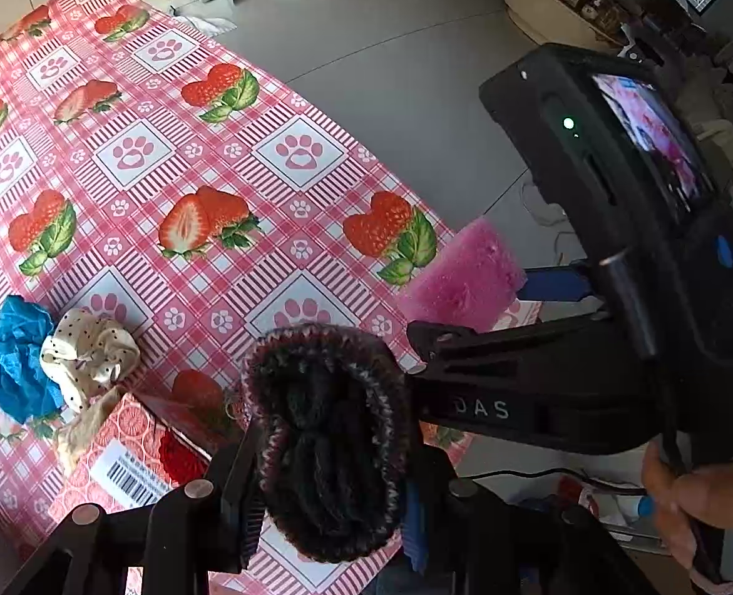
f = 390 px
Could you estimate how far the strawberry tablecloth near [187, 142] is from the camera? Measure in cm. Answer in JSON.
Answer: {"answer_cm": 34.1}
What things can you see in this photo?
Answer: There is a patterned tablecloth, a dark knitted item, a pink sponge-like block, blue and cream fabric bundles, a patterned box with a barcode, and black grippers.
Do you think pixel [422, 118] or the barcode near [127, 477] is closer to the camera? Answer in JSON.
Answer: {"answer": "barcode near [127, 477]"}
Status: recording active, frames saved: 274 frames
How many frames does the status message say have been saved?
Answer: 274 frames
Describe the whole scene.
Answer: A table with a bright printed cover stands on a grey floor, with small fabric items and a box at its left side. One black gripper holds a dark knitted item, while another black gripper with a small screen holds a pink sponge-like block. A person's hand is visible at the right edge.
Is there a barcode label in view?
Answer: Yes, there is a white barcode label on the patterned box.
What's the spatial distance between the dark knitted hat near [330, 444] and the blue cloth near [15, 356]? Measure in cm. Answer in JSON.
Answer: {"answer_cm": 28.4}
